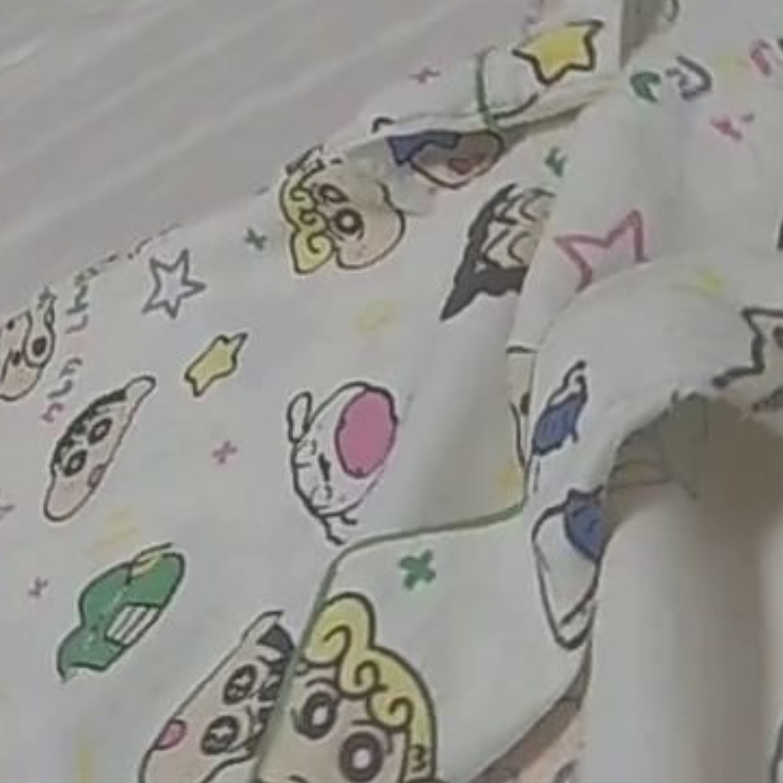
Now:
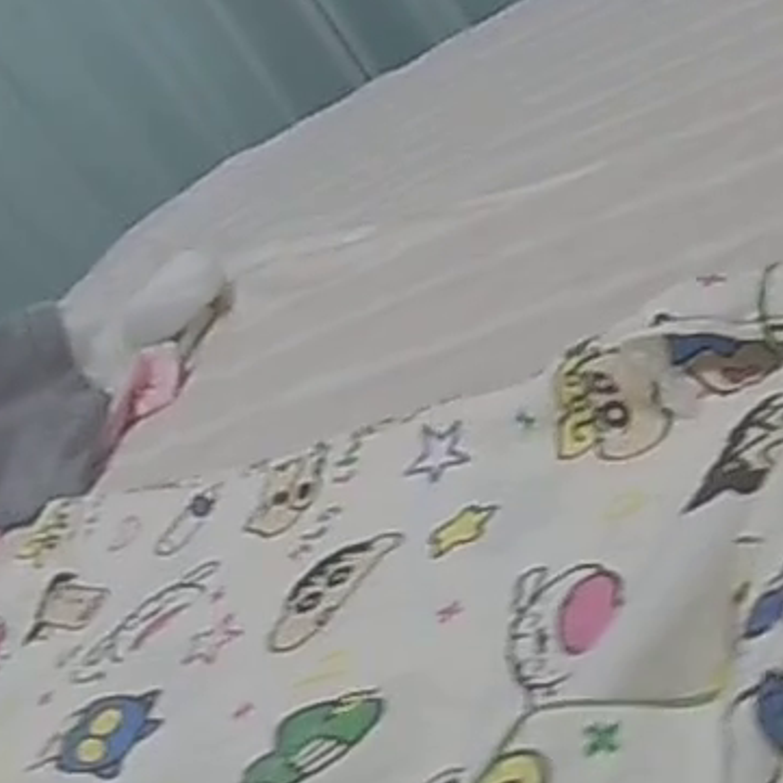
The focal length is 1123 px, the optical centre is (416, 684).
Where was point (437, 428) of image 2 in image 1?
[164, 260]
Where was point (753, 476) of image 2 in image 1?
[506, 277]
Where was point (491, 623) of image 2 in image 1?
[270, 458]
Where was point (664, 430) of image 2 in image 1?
[400, 231]
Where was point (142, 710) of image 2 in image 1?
out of view
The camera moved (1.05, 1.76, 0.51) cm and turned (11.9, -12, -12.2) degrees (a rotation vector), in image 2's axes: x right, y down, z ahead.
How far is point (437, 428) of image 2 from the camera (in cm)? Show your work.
In image 1: (164, 260)
Lens distortion: too large to triangulate
Estimated depth: about 38.6 cm
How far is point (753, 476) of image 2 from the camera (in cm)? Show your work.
In image 1: (506, 277)
Lens distortion: too large to triangulate
Estimated depth: about 25.6 cm
